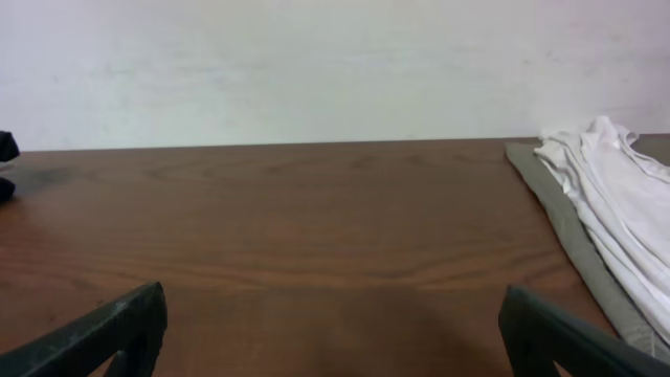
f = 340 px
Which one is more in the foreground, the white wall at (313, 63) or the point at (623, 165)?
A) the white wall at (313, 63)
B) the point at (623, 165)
B)
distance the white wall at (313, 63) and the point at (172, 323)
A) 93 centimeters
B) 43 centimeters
B)
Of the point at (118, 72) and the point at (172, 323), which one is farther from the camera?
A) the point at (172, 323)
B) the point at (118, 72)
B)
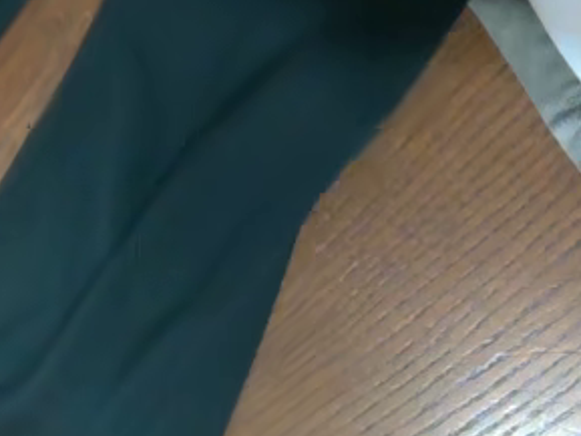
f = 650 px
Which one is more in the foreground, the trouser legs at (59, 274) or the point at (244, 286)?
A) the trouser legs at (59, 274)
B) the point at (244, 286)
B)
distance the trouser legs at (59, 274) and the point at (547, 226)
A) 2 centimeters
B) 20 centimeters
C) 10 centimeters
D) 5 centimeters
B)
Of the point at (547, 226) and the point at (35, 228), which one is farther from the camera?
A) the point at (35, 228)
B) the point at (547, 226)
A)
